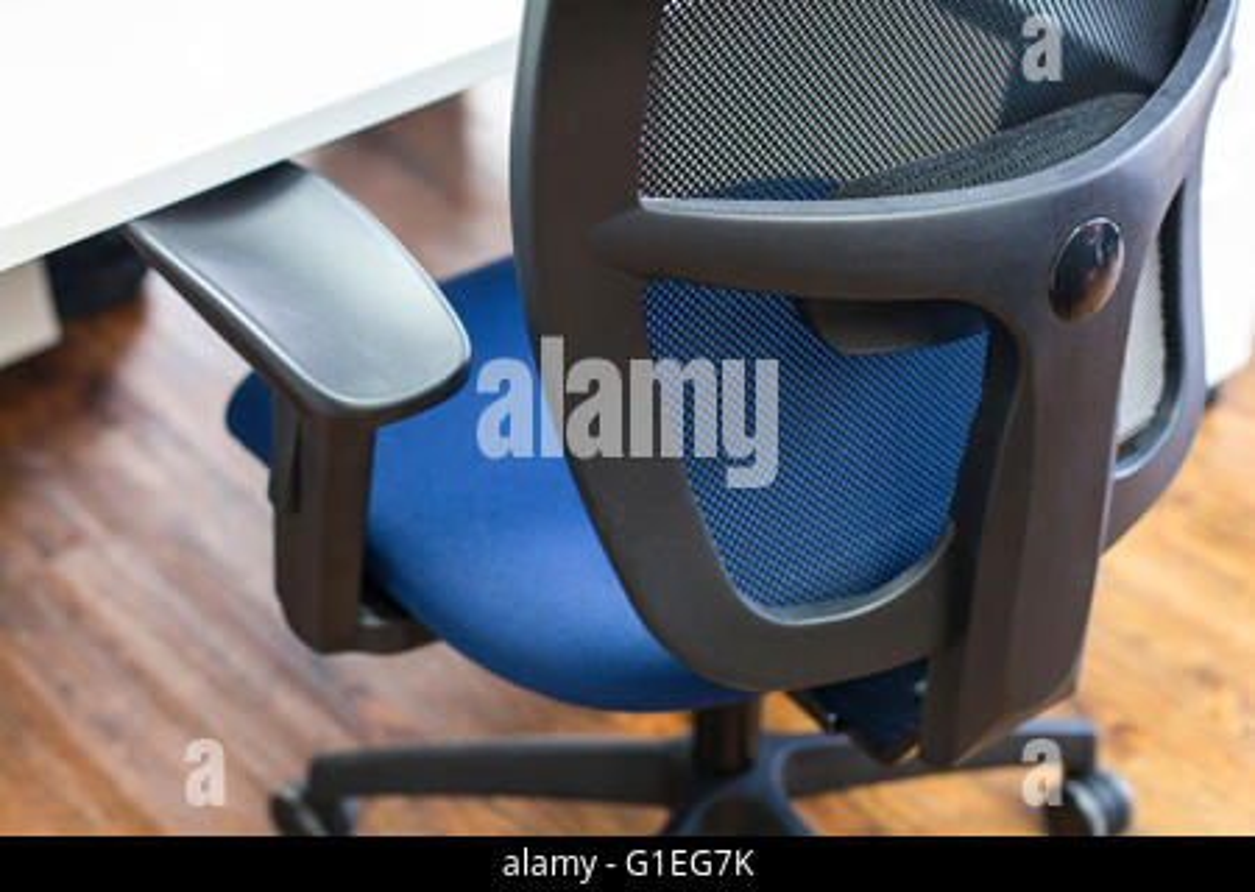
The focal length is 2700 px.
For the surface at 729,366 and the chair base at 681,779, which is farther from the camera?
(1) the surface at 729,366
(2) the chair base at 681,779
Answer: 2
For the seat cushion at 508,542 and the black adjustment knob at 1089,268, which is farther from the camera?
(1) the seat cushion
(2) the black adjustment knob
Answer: 1
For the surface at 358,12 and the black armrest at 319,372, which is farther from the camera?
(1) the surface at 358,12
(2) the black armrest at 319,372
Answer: 1
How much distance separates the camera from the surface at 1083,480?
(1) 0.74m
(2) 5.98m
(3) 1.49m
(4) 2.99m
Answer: 3
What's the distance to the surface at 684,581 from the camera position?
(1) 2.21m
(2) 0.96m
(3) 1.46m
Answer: 3
